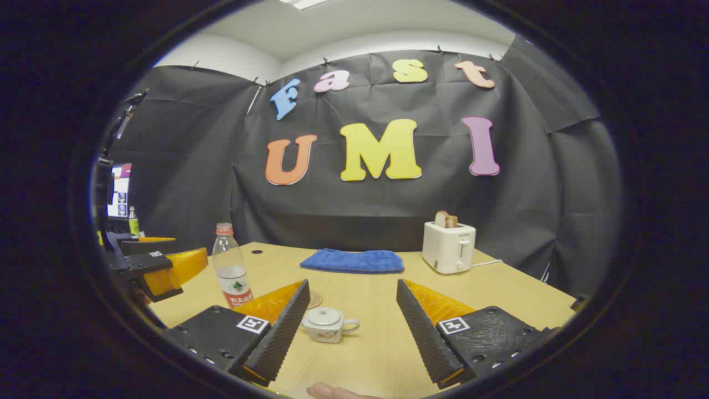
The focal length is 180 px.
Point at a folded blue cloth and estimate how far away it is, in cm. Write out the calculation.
Location: (355, 260)
Edges: (303, 260), (403, 262)
Span in the image = √((403 - 303)² + (262 - 260)²) = 100 px
Actual span ≈ 37.1 cm
Distance from the camera = focal length × actual span / span in the image = 180 × 37.1 / 100 = 66.8 cm
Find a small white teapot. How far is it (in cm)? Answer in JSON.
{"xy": [327, 323], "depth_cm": 22.5}
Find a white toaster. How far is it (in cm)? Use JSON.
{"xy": [448, 246], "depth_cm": 49.1}
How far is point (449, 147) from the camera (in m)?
0.66
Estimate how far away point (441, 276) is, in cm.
51.1
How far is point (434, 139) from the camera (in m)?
0.68
